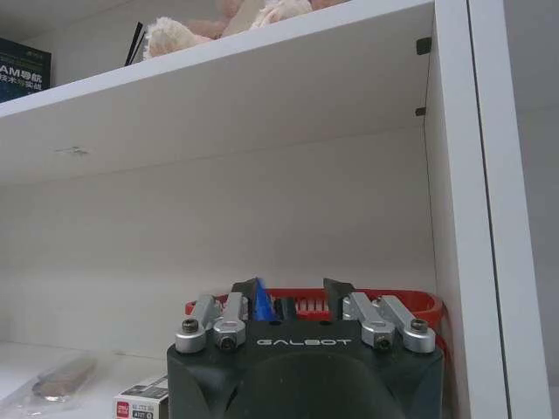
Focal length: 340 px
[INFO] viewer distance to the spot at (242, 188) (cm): 52
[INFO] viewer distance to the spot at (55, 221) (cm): 66
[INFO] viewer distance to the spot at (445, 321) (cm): 29
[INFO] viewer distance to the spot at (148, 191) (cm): 58
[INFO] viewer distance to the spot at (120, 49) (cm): 64
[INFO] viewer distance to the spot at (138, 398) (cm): 34
